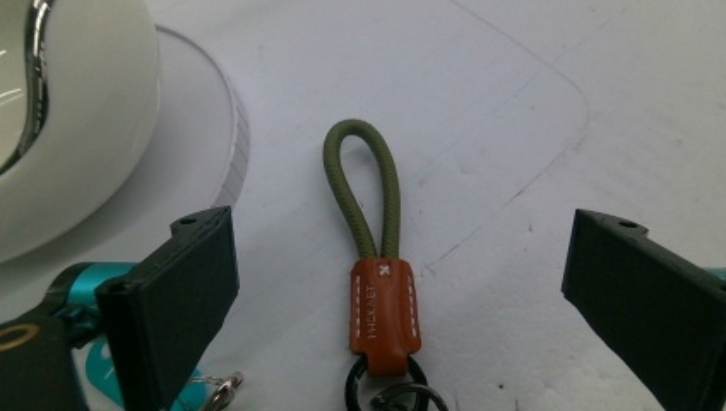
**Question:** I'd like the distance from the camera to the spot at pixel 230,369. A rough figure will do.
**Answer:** 0.13 m

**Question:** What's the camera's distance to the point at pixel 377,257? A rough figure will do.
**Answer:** 0.14 m

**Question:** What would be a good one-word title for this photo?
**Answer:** Keychain

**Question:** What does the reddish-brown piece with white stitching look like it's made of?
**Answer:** Leather or a leather-like material

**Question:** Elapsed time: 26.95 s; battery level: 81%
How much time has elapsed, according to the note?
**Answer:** The elapsed time is 26.95 s.

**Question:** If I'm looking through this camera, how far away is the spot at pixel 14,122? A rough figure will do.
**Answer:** 0.15 m

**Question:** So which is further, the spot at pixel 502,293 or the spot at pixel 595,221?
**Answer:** the spot at pixel 502,293

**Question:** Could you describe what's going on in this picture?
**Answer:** A green cord loop with a reddish-brown holder and dark metal rings lies on a scuffed white surface, between two black gripper fingers. At the upper left is part of a glossy white rounded object with a shiny silver trim, and something teal with a small metal clasp sits at the lower left.

